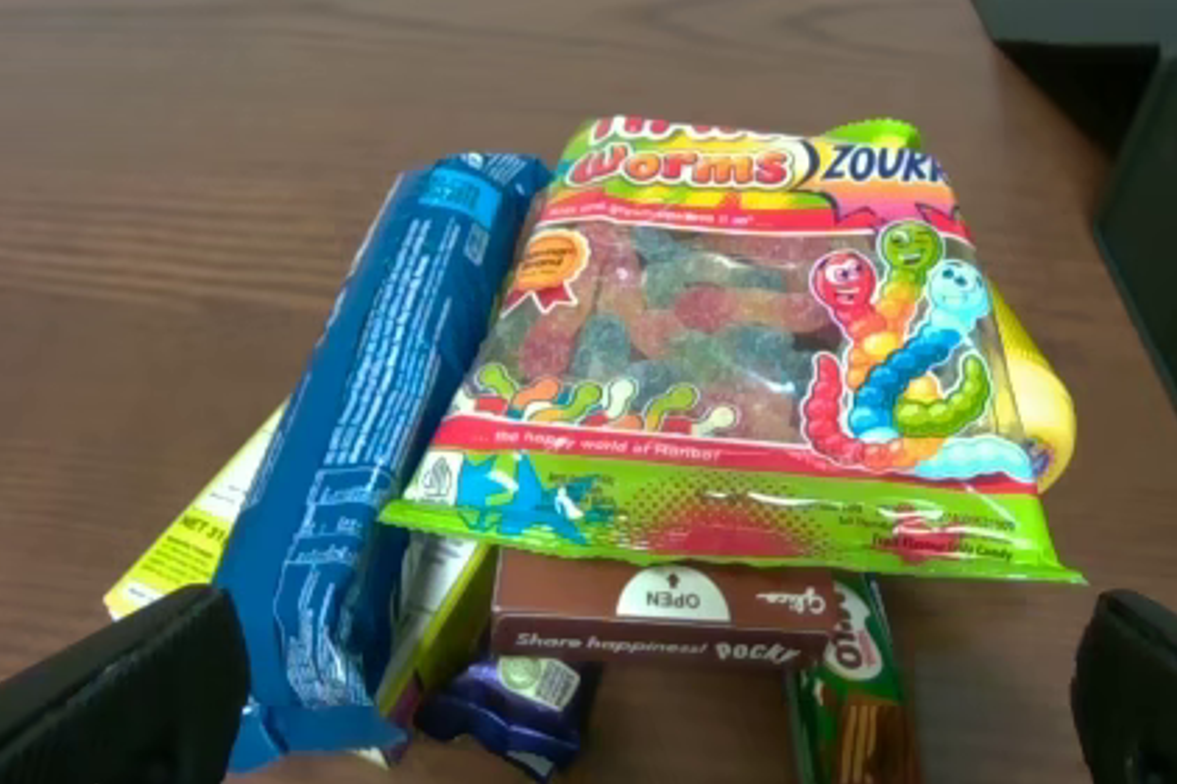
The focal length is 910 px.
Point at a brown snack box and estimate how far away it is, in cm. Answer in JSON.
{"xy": [581, 609], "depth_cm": 19.1}
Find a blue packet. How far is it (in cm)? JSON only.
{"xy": [308, 564], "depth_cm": 18.3}
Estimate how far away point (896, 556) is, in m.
0.181
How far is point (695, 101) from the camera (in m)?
0.440
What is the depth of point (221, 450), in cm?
28.4
